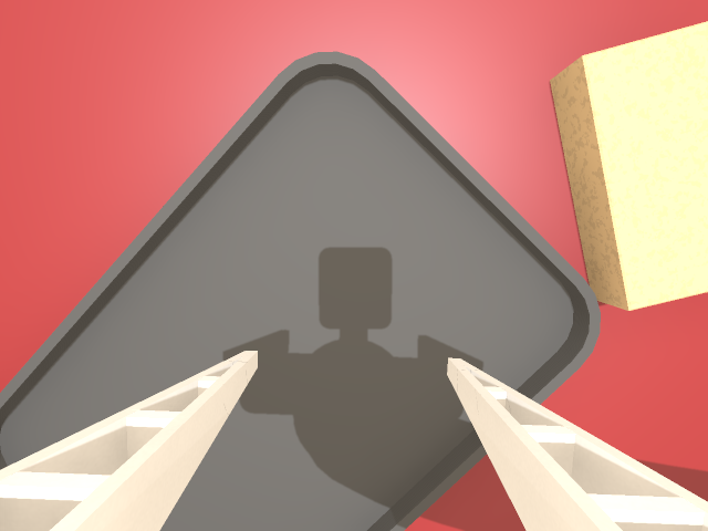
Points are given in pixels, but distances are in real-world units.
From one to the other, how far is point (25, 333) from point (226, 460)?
13.3cm

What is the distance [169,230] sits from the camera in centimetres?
19.5

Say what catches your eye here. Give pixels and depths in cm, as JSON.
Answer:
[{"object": "tray", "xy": [329, 309], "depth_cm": 19.9}, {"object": "box", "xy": [639, 165], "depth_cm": 16.3}]

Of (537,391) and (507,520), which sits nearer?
(537,391)

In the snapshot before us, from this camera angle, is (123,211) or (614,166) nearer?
(614,166)

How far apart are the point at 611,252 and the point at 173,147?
8.79 inches

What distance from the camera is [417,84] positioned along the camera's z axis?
0.189 metres

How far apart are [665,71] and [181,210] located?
22.9 centimetres

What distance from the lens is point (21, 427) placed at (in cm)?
21.1

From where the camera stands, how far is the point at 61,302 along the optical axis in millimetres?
205

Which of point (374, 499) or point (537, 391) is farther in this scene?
point (374, 499)

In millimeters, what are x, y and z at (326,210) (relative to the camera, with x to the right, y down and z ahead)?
(-14, -29, 194)

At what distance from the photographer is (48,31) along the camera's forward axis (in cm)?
19.0

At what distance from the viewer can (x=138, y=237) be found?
183 mm

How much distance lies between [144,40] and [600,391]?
1.001ft

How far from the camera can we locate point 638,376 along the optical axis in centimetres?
20.3

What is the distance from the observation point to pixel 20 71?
0.630 feet

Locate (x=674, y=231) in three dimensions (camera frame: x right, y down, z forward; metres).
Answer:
(0.143, -0.015, 0.166)
